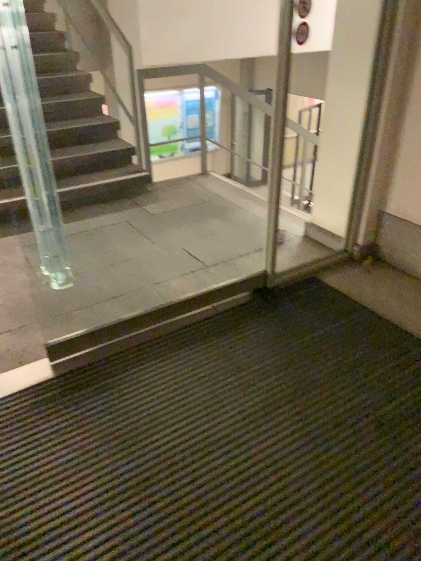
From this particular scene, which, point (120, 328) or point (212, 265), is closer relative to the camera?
point (120, 328)

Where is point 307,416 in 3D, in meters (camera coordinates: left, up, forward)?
(-0.39, -0.57, 1.85)

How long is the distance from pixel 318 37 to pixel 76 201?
7.15 feet

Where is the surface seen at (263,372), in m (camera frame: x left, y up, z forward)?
(-0.24, -0.44, 2.07)

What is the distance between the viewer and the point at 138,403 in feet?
6.32

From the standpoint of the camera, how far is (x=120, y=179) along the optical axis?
4.02 m

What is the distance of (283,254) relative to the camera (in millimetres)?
2914

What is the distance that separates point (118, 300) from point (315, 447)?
1384 millimetres

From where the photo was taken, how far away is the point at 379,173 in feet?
8.81

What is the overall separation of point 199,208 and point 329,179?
3.77 ft

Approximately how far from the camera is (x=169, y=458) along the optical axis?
5.54 feet

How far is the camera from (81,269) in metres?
2.89

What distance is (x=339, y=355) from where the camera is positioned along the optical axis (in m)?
2.17

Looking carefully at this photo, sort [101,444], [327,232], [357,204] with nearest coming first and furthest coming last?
[101,444] < [357,204] < [327,232]

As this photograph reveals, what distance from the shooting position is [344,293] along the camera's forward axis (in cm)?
262

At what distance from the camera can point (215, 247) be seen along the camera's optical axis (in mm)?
3119

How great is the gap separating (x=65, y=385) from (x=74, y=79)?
3334 millimetres

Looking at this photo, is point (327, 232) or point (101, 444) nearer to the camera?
point (101, 444)

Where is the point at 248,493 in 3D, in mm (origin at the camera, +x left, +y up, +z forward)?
(-129, -737, 1567)

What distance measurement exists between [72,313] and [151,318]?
1.48 feet

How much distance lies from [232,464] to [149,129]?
3.04 m

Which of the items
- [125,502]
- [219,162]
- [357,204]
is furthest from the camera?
[219,162]

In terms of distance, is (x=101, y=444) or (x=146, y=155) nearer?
(x=101, y=444)
